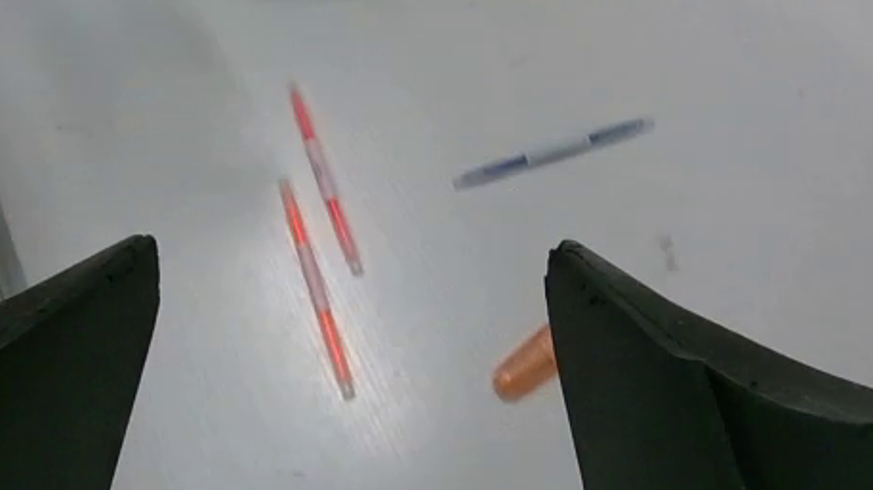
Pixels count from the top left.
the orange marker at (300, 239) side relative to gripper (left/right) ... Left
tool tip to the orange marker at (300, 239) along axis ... 19.9 cm
